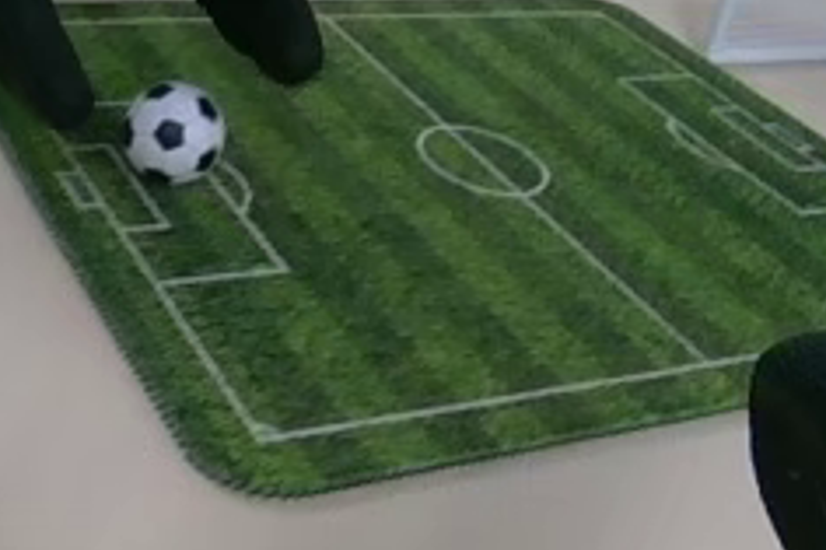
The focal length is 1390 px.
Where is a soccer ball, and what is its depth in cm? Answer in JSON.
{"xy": [173, 131], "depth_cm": 31.3}
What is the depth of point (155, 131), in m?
0.309
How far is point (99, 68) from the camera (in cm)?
35.8
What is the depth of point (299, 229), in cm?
30.6
